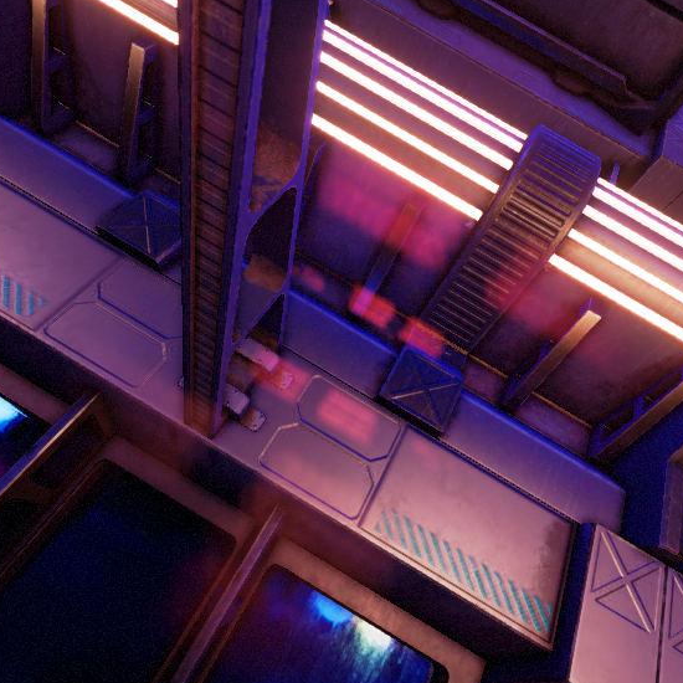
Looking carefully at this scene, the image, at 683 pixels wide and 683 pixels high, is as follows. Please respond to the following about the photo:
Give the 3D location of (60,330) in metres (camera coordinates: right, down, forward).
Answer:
(-1.44, -0.05, 2.12)

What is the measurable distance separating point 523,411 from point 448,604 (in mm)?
1271

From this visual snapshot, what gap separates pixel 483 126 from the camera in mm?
2209

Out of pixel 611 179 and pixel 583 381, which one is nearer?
pixel 583 381

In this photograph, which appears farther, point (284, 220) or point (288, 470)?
point (288, 470)

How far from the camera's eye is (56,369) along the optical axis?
2.21m

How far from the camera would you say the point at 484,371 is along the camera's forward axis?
8.80 feet

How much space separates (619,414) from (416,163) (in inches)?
79.3

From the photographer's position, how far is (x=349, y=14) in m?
4.57

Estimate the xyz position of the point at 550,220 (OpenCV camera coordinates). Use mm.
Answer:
(1091, -624, 2030)

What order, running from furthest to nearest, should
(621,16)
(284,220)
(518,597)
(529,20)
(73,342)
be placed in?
(529,20), (621,16), (73,342), (518,597), (284,220)

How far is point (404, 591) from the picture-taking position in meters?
2.10

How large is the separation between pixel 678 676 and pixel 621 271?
6.56ft

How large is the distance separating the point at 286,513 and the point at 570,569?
60.5 inches

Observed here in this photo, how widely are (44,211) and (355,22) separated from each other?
4.03 metres

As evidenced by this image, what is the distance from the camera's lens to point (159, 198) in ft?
8.23

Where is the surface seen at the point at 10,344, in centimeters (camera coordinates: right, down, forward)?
(-179, 2, 226)

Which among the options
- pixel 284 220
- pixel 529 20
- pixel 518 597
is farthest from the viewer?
pixel 529 20

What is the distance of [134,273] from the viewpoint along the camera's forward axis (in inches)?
92.6

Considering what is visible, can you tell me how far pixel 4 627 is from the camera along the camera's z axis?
2.08 m

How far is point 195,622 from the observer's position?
206 centimetres

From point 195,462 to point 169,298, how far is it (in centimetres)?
93

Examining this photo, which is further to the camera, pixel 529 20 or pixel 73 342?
pixel 529 20
